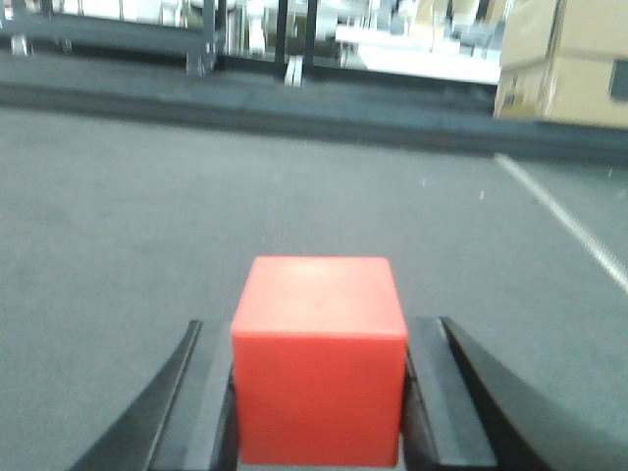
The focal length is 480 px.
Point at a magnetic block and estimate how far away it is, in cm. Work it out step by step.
Position in the image: (319, 333)
Opposite edges: (235, 361), (404, 361)
Size in pixels = 404 − 235 = 169 px
Physical size ≈ 3.2 cm
Depth = focal length × physical size / size in pixels = 480 × 3.2 / 169 = 9.1 cm
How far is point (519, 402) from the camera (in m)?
0.08
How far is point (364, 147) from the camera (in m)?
0.94
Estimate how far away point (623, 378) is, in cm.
43.7
